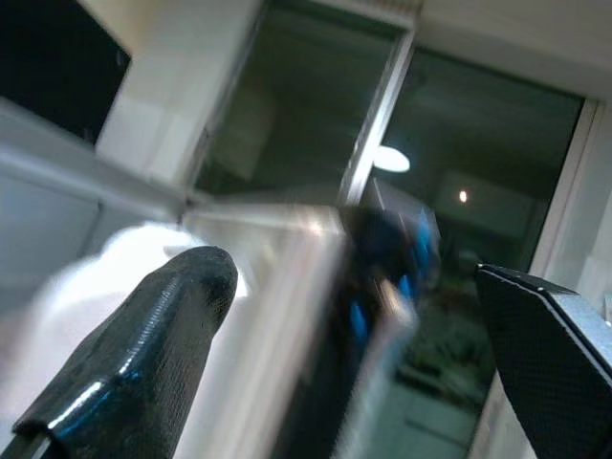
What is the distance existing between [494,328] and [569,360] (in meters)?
0.027

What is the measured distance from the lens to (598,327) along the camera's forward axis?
0.221ft

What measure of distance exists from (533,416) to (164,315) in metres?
0.073

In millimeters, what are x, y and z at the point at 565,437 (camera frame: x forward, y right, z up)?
(67, 44, -36)

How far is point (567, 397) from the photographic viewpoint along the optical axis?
6.6 cm

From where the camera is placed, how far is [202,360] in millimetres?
87

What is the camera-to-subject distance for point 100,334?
0.198 ft

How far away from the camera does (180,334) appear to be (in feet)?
0.224

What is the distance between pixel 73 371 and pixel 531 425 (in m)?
0.084

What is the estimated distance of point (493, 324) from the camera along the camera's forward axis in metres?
0.094

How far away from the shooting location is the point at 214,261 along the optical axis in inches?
3.64

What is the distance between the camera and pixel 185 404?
8.0 cm

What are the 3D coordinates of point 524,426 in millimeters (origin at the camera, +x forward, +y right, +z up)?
(80, 44, -41)

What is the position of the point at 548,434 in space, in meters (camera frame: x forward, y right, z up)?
(0.071, 0.044, -0.038)

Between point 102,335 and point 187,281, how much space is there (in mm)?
18

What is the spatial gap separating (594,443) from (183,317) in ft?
0.240

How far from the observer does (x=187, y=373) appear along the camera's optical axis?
0.244 feet
